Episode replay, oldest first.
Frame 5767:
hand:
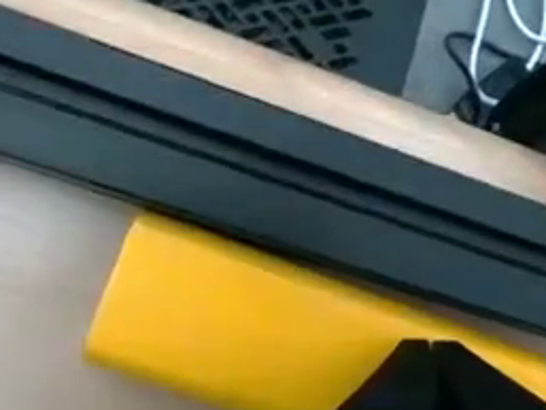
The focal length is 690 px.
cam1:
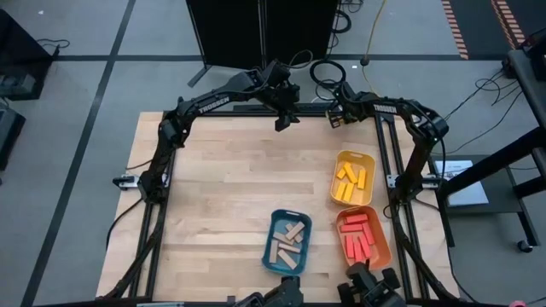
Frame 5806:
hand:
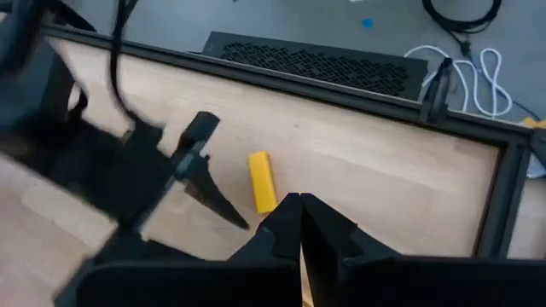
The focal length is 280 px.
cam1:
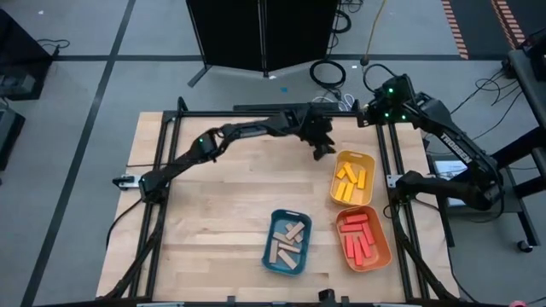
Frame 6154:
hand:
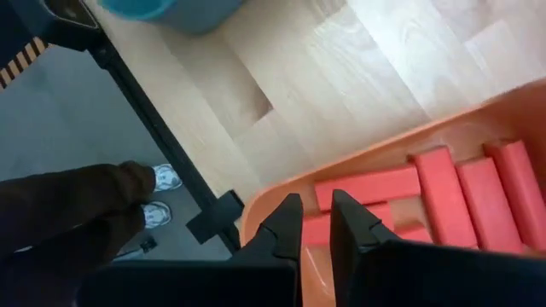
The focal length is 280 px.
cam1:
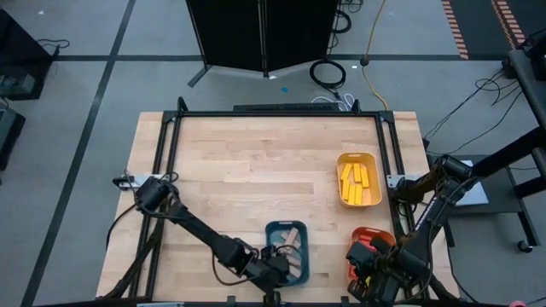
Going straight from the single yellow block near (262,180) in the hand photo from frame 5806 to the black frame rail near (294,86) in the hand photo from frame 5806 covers 5 inches.
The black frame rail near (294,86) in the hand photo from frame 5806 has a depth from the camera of 14 inches.
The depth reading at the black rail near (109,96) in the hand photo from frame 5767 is 4 inches.
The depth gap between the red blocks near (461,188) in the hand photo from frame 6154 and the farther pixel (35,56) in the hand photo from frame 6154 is 40 inches.
